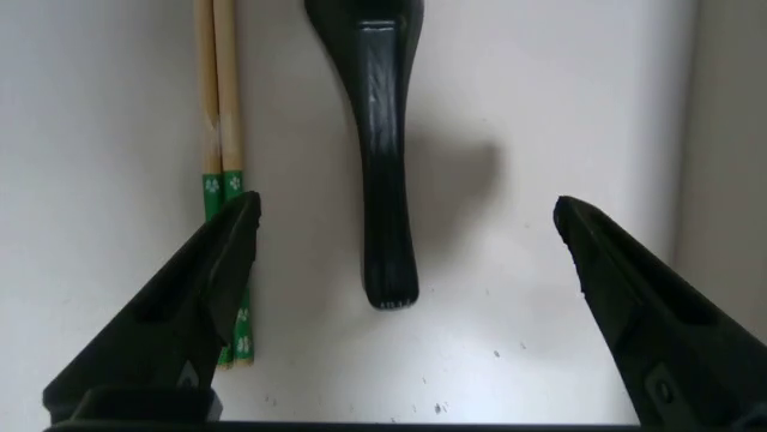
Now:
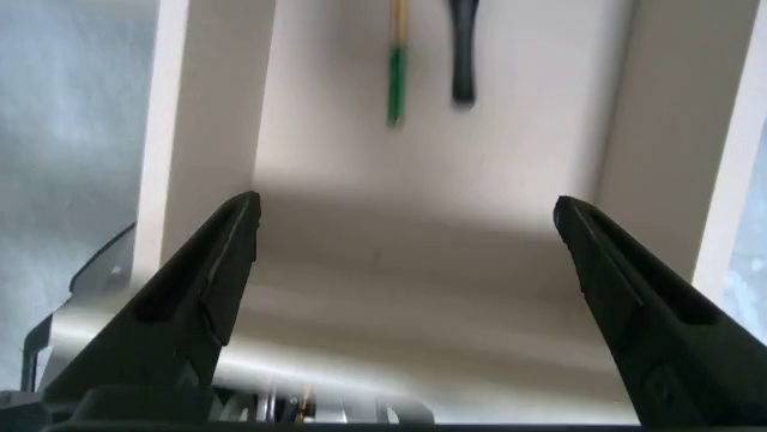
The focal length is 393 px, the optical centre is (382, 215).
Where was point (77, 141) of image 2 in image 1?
out of view
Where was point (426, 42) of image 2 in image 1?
[297, 132]
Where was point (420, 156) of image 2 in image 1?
[307, 376]
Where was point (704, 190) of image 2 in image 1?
out of view
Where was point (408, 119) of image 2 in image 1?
[272, 299]
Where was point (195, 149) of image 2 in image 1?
out of view
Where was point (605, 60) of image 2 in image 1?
[639, 155]
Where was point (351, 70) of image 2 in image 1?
[124, 201]
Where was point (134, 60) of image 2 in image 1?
out of view
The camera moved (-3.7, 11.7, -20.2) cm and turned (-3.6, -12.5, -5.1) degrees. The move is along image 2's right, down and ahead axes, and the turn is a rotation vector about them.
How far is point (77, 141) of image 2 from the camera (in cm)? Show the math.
Same point in image 1: out of view, so can't triangulate
Depth ≈ 79.8 cm
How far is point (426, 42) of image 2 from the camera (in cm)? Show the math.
Same point in image 1: (297, 132)
Lens distortion: small
Without the rotation = (297, 132) rotated by (3.6, 12.5, 5.1) degrees = (392, 104)
Parallax in y = 104 - 42 = 62 px
Pixels from centre = 104 - 215 = -111 px
Depth = (focal length * move down - pixels from centre * move ahead) / parallax = (393 * 11.7 - (-111) * (-20.2)) / 62 = (4598.1 - 2242.2) / 62 = 2355.9 / 62 = 38.0 cm
